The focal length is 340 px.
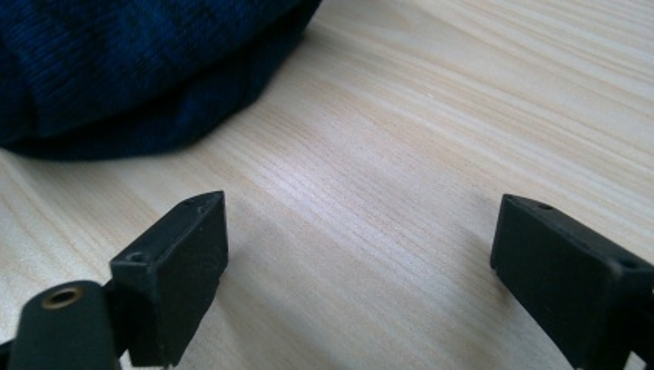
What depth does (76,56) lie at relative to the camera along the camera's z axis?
0.102 metres

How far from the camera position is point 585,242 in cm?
6.2

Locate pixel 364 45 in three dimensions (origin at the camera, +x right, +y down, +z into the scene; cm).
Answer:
(1.8, -6.4, 15.3)

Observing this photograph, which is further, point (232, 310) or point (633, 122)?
point (633, 122)

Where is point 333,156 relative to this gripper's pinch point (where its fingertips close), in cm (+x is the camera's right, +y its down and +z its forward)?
(-0.6, -1.7, 1.2)

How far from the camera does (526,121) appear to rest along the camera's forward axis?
0.131 m

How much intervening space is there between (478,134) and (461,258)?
0.050m

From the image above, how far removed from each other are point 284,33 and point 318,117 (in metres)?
0.044

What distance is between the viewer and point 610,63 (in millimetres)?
145

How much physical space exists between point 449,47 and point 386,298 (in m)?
0.116

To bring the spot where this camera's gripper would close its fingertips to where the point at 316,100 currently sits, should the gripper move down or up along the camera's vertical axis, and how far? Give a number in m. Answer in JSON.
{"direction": "up", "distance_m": 0.041}

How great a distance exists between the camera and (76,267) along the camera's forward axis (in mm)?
107

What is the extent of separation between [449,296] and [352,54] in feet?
0.353

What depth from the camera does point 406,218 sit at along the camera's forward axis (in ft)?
0.369

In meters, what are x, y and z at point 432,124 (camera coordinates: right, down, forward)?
(0.041, -0.024, 0.131)

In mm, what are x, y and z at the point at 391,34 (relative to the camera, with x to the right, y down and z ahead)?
(30, -70, 156)

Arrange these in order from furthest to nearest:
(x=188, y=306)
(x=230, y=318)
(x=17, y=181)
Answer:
(x=17, y=181)
(x=230, y=318)
(x=188, y=306)

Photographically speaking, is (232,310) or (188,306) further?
(232,310)

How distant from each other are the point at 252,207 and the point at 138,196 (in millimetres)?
41

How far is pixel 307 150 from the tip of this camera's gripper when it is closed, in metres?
0.029

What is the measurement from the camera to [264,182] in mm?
120

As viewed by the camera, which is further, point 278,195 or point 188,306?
point 278,195

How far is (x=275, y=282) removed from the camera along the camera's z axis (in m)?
0.103

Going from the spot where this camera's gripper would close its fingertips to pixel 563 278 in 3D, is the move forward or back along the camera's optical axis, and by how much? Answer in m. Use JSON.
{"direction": "back", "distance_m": 0.047}

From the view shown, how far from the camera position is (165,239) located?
0.065 metres

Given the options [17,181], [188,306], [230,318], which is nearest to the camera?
[188,306]

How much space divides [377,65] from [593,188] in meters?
0.094
